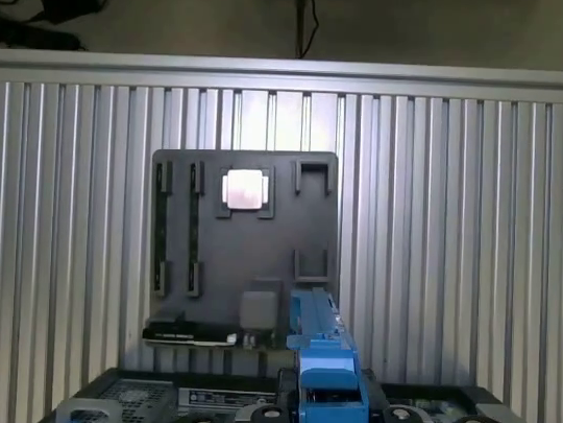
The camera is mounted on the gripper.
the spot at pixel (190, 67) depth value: 18 in
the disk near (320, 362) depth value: 4 in
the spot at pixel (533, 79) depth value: 18 in
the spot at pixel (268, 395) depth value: 17 in
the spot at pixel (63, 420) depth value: 12 in
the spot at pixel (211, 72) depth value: 19 in
